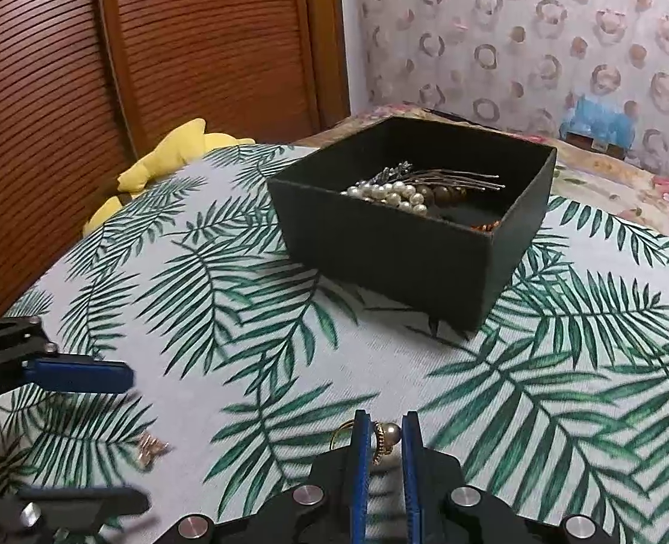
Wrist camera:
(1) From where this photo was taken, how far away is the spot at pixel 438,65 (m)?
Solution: 1.820 meters
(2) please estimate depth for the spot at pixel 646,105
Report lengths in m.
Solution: 1.203 meters
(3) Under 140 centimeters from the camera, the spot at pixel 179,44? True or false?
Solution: True
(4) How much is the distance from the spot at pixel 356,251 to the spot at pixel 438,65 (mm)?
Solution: 2086 millimeters
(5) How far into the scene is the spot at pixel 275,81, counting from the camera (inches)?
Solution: 45.1 inches
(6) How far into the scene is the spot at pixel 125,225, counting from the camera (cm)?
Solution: 34.5 centimeters
